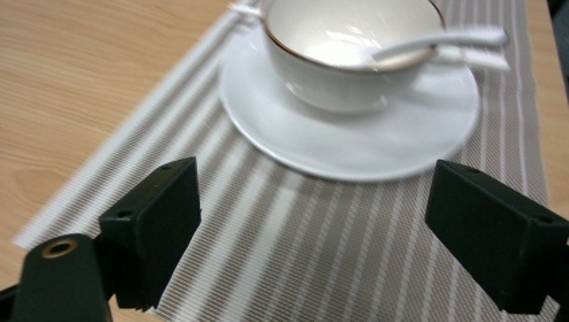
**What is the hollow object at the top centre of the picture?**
A white bowl

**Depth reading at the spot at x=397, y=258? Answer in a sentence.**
I'd estimate 170 mm.

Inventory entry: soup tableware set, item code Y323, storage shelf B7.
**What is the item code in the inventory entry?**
The item code is Y323.

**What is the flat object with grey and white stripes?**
It is a striped placemat.

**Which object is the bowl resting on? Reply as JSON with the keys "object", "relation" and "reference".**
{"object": "bowl", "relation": "on", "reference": "plate"}

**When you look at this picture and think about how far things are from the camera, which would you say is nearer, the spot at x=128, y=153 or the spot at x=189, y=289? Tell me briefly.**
The spot at x=189, y=289, by the look of it.

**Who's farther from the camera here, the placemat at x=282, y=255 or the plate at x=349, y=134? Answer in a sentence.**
The plate is deeper.

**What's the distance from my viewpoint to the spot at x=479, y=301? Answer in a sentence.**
The spot at x=479, y=301 sits about 157 mm away.

